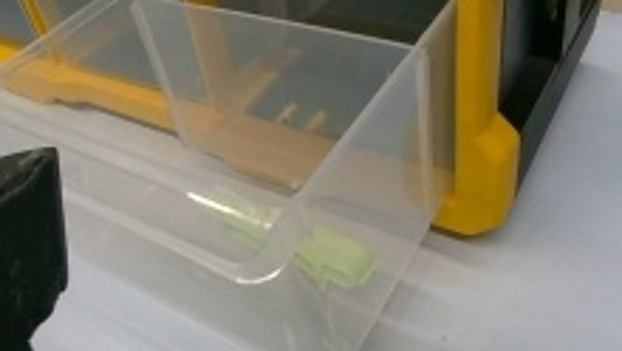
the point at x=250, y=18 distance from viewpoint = 19.4cm
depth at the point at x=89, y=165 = 14.8cm
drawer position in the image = x=270, y=165
